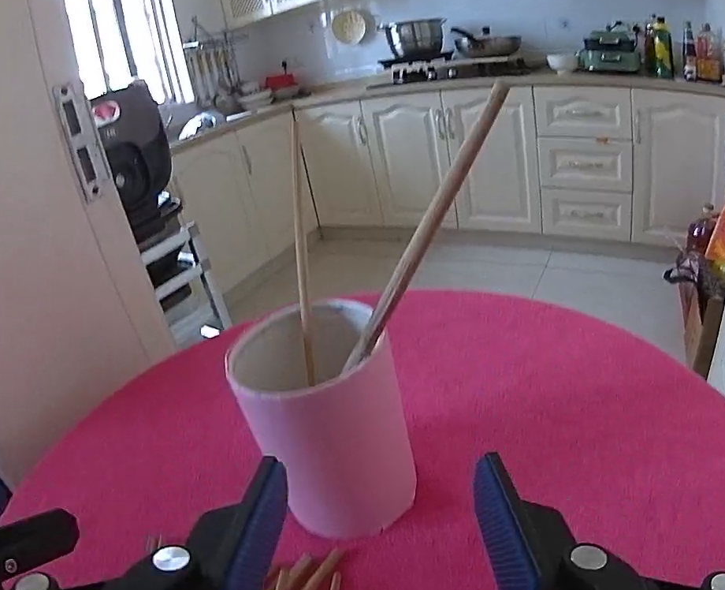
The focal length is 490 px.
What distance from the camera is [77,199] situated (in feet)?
1.510

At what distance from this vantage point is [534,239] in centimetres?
207.5

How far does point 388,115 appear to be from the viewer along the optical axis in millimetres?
2120

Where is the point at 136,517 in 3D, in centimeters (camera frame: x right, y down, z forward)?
(-15.5, 14.6, 28.0)

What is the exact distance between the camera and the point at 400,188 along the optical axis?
2294mm

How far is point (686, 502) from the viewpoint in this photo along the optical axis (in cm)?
20.6

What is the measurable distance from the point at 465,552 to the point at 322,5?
2858mm

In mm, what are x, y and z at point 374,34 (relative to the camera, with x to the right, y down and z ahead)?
(55, -1431, 2402)

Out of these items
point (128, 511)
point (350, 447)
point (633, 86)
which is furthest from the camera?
point (633, 86)

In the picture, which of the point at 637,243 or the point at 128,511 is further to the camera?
the point at 637,243

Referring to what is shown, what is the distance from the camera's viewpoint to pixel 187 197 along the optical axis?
6.083 ft

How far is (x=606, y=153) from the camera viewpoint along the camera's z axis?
1705 mm

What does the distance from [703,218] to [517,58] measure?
1034 millimetres

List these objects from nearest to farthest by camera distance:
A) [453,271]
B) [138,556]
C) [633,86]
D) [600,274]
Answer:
[138,556]
[633,86]
[600,274]
[453,271]

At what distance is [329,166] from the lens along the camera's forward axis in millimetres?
2415

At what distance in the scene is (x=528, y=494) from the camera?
0.243m

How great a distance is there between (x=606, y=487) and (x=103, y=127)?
958mm

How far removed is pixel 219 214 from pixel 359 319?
1902mm

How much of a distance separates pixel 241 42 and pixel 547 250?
2.140m

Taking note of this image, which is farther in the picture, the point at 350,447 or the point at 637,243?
the point at 637,243

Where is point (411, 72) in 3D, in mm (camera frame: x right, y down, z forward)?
(222, -1054, 2136)

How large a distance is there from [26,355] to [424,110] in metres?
1.926

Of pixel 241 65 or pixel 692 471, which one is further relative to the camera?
pixel 241 65
